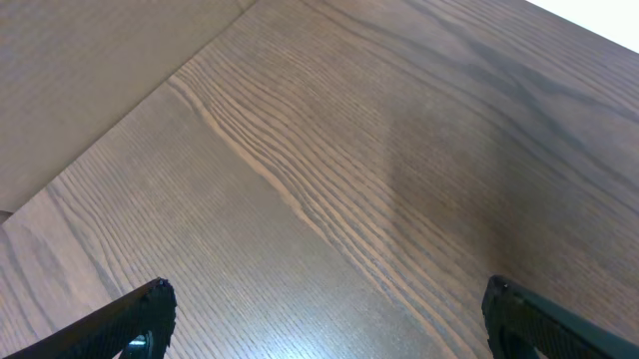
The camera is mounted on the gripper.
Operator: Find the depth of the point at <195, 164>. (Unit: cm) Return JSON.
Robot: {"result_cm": 36.2}
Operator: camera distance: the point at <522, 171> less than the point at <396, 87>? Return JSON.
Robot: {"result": true}
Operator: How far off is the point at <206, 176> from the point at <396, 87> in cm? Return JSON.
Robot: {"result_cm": 23.0}
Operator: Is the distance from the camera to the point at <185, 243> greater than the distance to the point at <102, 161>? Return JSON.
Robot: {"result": false}
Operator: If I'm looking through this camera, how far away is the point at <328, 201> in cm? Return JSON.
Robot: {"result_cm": 32.2}
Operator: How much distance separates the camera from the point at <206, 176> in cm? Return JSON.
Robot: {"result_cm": 35.5}
